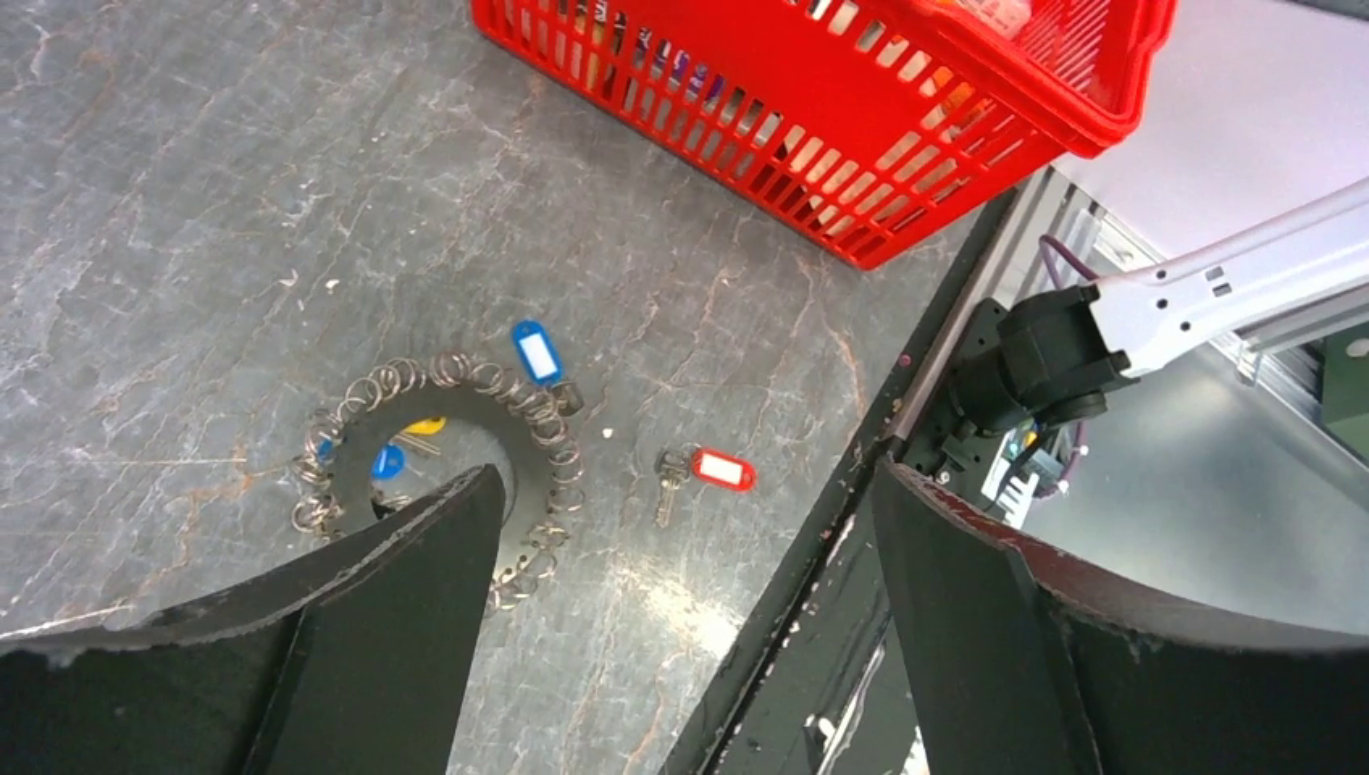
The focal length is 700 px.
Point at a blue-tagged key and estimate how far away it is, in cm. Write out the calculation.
Position in the image: (540, 356)
Opposite edges: (521, 322), (552, 382)
Apparent span = √((552 - 521)² + (382 - 322)²) = 68 px
Actual span ≈ 4.8 cm
Distance = focal length × actual span / apparent span = 700 × 4.8 / 68 = 49.4 cm
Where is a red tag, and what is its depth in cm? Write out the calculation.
Position in the image: (720, 469)
Opposite edges: (693, 460), (754, 480)
Apparent span = √((754 - 693)² + (480 - 460)²) = 64 px
Actual span ≈ 4.7 cm
Distance = focal length × actual span / apparent span = 700 × 4.7 / 64 = 51.4 cm
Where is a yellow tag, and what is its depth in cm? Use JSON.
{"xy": [425, 427], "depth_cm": 43.7}
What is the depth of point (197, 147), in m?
0.452
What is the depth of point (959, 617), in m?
0.102
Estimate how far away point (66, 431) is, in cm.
37.9
